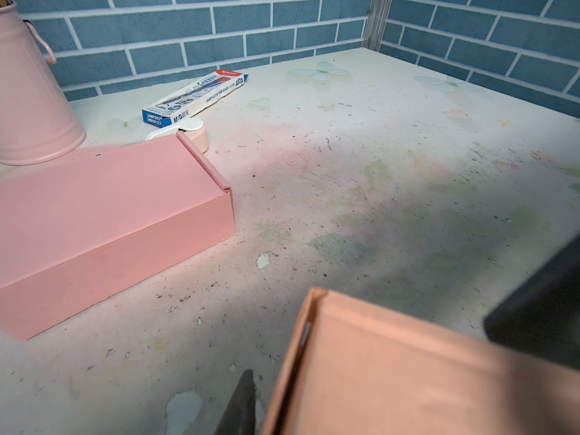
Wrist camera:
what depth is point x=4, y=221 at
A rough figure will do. 145 millimetres
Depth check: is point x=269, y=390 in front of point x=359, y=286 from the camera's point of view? yes
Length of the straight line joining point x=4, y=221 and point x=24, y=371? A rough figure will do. 88 millimetres
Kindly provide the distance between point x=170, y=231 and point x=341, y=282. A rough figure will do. 127 millimetres
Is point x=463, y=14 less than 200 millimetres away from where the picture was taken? no
